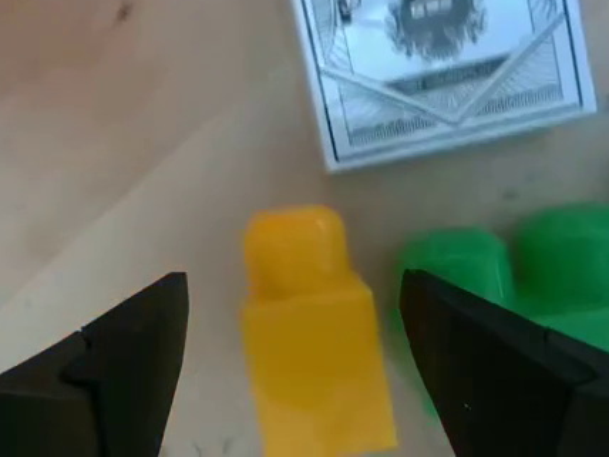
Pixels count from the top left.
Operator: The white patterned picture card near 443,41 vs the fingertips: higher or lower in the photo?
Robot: Higher
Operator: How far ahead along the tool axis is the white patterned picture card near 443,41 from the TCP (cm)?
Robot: Around 1.9 centimetres
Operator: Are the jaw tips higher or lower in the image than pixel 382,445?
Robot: Higher
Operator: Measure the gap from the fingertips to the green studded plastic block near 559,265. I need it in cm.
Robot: Around 6.5 centimetres
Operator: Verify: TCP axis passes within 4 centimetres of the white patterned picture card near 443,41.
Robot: No
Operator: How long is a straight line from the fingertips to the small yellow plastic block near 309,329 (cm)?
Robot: Around 1.1 centimetres
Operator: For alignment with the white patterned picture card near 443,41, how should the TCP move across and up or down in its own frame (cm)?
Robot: Right 3.6 centimetres, up 5.5 centimetres
